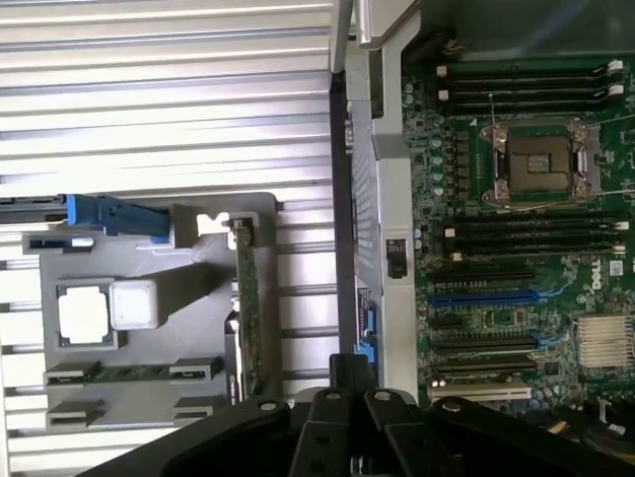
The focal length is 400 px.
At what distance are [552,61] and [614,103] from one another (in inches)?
2.50

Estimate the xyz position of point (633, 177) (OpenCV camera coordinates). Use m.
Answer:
(0.277, -0.054, 0.346)

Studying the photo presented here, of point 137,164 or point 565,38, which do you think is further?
point 137,164

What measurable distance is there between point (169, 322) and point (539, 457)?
1.107 feet

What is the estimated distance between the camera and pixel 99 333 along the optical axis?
0.35 m

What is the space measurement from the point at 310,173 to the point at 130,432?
295 millimetres

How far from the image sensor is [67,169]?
371 millimetres

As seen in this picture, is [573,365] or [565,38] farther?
[573,365]

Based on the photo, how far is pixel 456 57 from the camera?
1.114ft

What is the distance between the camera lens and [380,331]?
0.21 m

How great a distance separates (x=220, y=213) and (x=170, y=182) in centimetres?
5.9

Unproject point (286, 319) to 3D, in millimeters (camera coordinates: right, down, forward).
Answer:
(-29, 75, 370)

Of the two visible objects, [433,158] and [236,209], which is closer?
[433,158]

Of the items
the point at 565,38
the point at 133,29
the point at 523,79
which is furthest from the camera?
the point at 133,29

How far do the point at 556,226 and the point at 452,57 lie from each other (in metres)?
0.17

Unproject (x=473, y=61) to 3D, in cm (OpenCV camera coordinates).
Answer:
(13.5, -15.3, 34.5)

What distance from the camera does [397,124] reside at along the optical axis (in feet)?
0.70

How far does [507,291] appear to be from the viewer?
348mm

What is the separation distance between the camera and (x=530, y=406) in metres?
0.34

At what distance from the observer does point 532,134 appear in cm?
34.6

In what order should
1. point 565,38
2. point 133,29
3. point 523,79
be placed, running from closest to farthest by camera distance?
point 565,38 → point 523,79 → point 133,29

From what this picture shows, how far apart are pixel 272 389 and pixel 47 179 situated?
287mm

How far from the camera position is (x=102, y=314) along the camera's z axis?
13.75 inches
